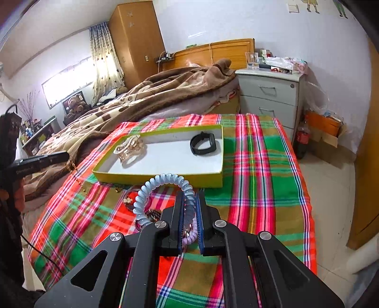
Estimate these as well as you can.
distance between point 259,193 and point 186,121 (cm)	29.0
distance between point 108,106 and the plaid cloth at 260,189 (cm)	142.5
distance between point 114,123 and point 99,81 (cm)	213.7
distance between point 148,187 and point 191,219 (cm)	4.6
sensor-to-plaid cloth at 260,189 distance (cm)	19.9
point 114,123 z-depth (cm)	61.7
